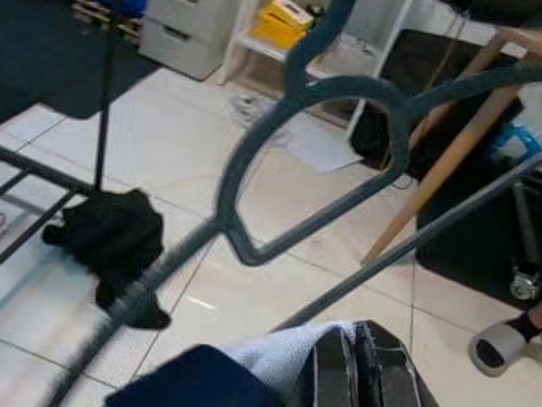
is the camera less than 0.5m away from the spot at (91,282)
Reply YES or NO. Answer: NO.
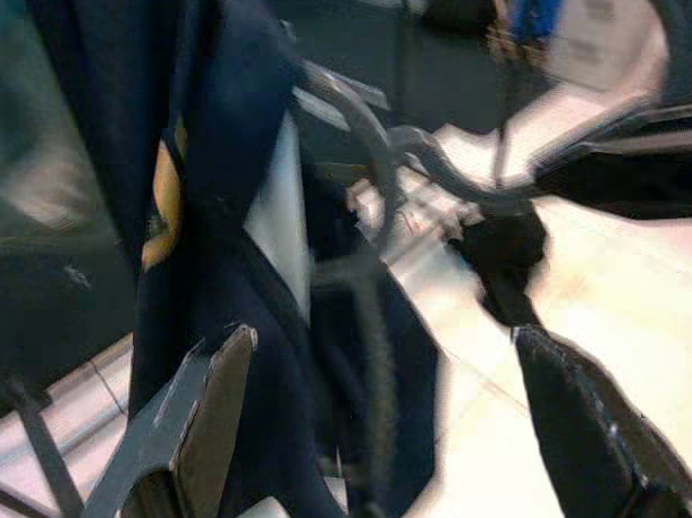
is the camera less than 0.05m away from the spot at (623,444)
Reply YES or NO. Answer: NO.
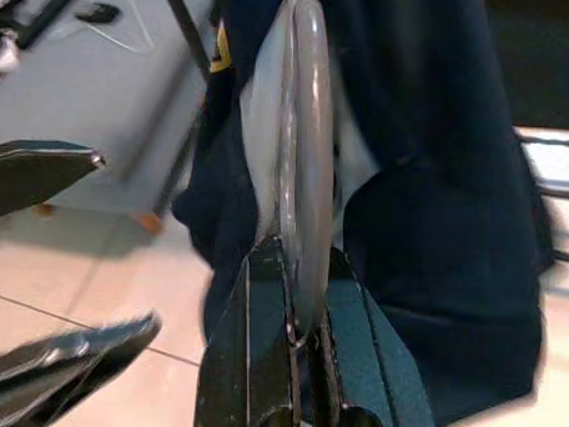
is the camera less than 0.031m away from the spot at (290,370)
Reply YES or NO. Answer: NO.
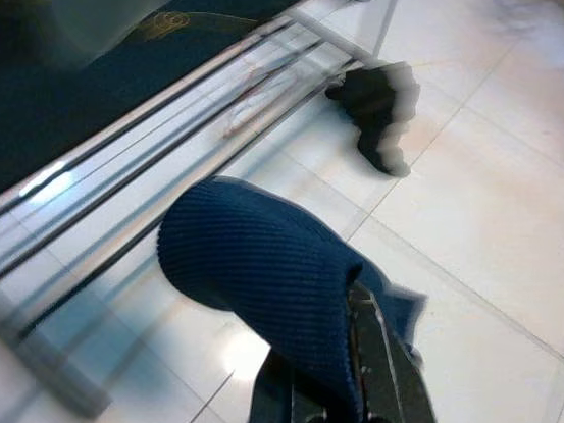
is the camera less than 0.03m away from the spot at (242,218)
Reply YES or NO. Answer: NO.
